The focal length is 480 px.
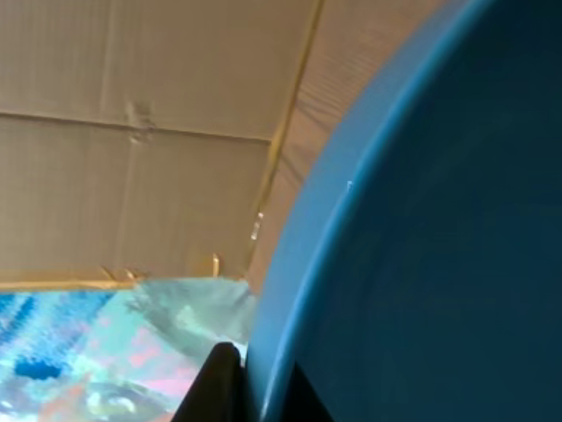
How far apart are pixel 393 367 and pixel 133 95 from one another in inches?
17.83

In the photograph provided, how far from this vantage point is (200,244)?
2.078 feet

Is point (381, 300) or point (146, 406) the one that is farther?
point (146, 406)

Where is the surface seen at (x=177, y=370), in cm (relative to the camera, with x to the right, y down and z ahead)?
(-16.5, 25.1, 74.6)

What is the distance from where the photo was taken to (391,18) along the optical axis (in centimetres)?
42.2

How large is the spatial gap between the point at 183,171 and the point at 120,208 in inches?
3.42

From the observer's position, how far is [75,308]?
611 millimetres

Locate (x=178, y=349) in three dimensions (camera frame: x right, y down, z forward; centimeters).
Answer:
(-15.7, 21.2, 72.3)

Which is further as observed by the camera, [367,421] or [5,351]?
[5,351]

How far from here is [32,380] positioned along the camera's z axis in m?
0.642

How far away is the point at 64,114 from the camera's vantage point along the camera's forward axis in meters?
0.476

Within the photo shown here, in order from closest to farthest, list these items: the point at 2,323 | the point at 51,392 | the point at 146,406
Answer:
1. the point at 2,323
2. the point at 51,392
3. the point at 146,406

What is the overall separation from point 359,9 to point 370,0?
0.68 inches

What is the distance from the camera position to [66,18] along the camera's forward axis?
430 millimetres

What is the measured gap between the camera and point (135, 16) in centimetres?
45.4

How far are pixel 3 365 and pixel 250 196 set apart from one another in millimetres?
400

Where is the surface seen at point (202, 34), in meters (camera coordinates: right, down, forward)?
(-0.083, -0.186, 0.491)

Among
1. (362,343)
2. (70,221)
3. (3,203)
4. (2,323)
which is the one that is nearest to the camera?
(362,343)

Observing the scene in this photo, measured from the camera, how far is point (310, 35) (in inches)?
21.14

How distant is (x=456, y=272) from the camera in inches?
4.56

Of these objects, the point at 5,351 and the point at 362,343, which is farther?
the point at 5,351

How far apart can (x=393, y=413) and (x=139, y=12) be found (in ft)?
1.474
